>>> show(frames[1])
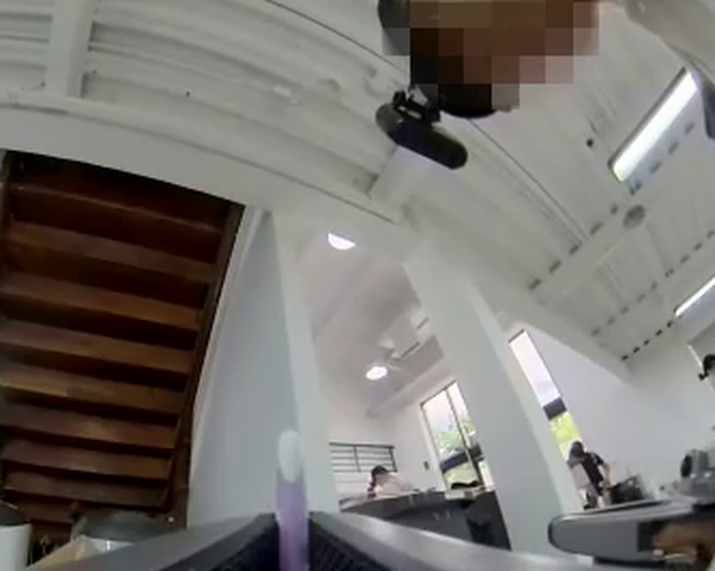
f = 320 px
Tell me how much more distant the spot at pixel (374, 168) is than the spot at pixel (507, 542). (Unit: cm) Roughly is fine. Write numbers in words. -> eighty-two centimetres
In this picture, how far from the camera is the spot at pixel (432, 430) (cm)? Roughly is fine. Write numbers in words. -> seven hundred twenty-five centimetres
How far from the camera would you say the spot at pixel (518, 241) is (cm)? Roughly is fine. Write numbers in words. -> two hundred fifty centimetres
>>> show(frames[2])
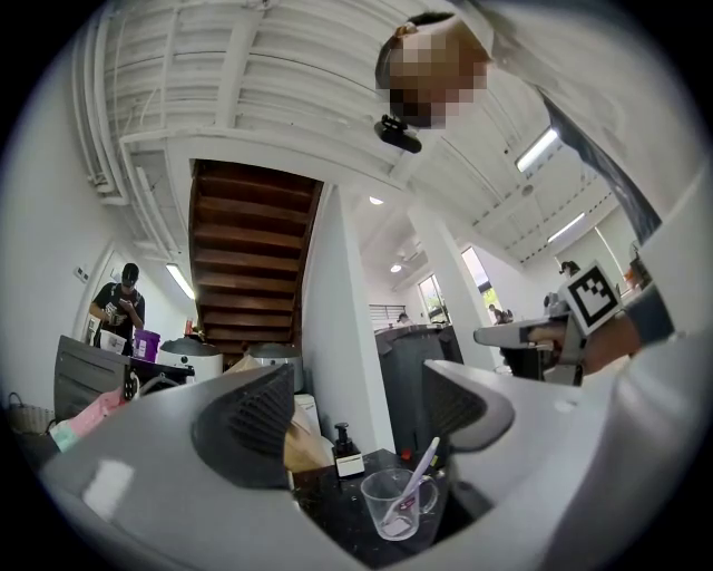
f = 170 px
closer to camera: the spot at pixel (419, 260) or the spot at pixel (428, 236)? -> the spot at pixel (428, 236)
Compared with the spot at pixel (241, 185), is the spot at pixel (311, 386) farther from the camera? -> yes
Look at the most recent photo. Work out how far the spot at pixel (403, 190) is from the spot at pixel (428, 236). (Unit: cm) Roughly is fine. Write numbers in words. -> fifty-seven centimetres
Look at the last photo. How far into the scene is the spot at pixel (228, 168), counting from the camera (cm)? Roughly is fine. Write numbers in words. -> one hundred eighteen centimetres
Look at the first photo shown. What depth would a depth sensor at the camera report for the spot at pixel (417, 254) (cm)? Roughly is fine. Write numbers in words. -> one hundred ninety-two centimetres
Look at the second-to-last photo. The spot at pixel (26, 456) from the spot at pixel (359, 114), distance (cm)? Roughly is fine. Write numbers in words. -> two hundred seventy-six centimetres
